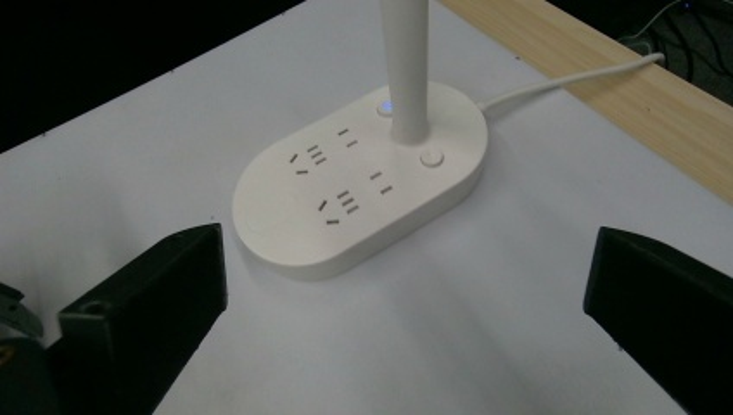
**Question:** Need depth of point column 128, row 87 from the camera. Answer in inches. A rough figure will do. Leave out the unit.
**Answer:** 16

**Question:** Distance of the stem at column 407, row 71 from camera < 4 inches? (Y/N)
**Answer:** N

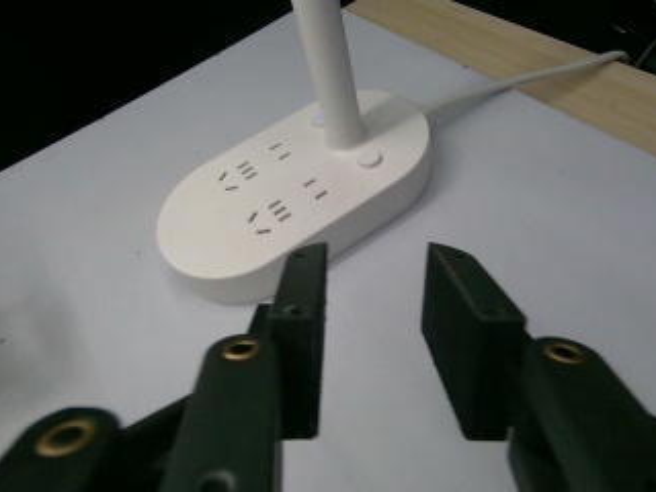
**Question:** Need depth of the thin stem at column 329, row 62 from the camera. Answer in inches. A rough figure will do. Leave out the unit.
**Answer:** 9

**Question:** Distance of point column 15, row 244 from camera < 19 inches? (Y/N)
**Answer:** Y

